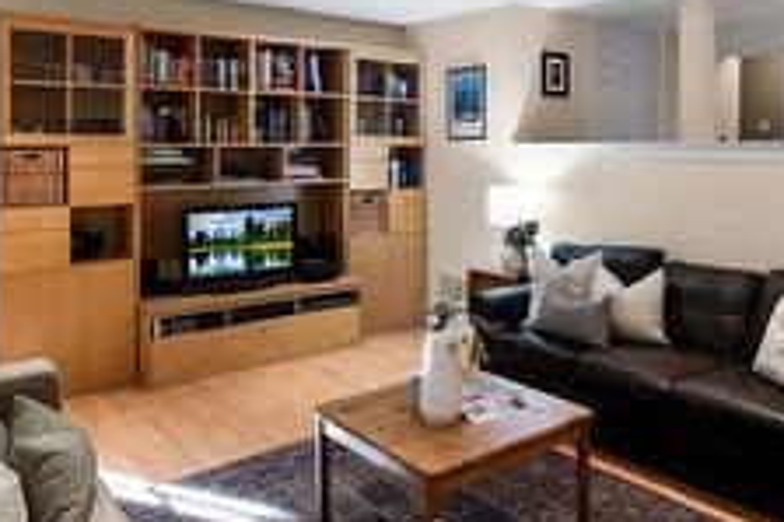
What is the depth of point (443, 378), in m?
2.604
